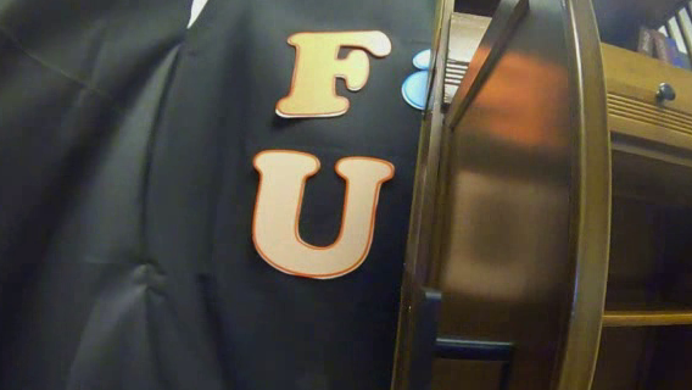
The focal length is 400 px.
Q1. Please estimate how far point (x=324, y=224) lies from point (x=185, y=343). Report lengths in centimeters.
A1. 48.0cm

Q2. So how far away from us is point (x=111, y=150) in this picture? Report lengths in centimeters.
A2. 72.1cm

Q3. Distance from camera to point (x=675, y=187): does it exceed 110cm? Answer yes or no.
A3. no

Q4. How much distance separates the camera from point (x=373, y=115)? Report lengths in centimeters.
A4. 91.6cm

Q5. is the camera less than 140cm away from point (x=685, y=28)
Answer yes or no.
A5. yes

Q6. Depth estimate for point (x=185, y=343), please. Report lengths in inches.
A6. 32.9in

